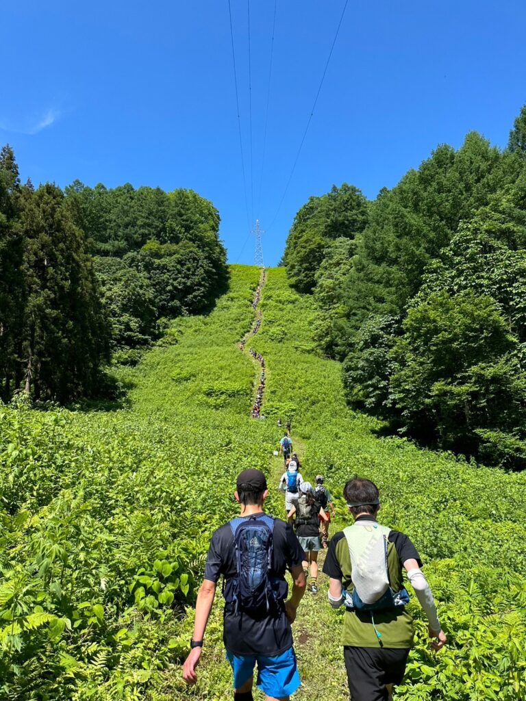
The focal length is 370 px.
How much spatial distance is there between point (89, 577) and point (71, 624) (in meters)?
0.41

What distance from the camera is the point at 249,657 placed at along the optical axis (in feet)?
7.99

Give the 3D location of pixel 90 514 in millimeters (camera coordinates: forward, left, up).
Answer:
(5148, 2365, -2253)

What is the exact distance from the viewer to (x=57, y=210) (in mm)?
22750

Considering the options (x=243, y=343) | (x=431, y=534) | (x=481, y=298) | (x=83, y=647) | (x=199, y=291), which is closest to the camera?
(x=83, y=647)

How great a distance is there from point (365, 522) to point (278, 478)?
1163 centimetres

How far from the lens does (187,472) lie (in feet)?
28.7

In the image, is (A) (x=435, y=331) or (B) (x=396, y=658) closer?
(B) (x=396, y=658)

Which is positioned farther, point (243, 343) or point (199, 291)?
point (199, 291)

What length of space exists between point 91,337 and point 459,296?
2162cm

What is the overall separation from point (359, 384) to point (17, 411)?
20.8 metres

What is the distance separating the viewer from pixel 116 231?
58.1 meters

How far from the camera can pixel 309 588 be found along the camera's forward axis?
6105 millimetres

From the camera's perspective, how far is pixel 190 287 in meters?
51.5

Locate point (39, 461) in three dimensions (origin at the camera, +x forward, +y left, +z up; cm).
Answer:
(632, 377, -186)

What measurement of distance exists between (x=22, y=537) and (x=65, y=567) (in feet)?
2.65

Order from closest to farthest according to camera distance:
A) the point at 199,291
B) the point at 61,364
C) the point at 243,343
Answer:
the point at 61,364 → the point at 243,343 → the point at 199,291

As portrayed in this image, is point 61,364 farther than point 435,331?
Yes

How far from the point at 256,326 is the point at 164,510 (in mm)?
43025

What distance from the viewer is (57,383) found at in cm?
2194

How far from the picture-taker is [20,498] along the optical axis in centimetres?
530

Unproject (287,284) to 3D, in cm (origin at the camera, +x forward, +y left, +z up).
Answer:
(6450, -418, 1137)

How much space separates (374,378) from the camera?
2445 centimetres
